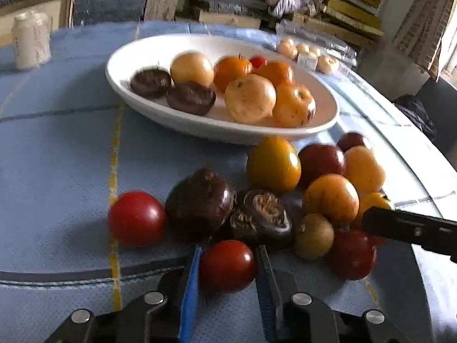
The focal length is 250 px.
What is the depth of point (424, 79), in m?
1.010
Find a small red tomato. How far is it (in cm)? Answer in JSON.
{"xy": [227, 266], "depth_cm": 10.8}
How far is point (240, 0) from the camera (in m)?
1.030
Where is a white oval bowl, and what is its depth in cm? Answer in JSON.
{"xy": [124, 89], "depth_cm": 16.6}
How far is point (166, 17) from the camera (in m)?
1.045
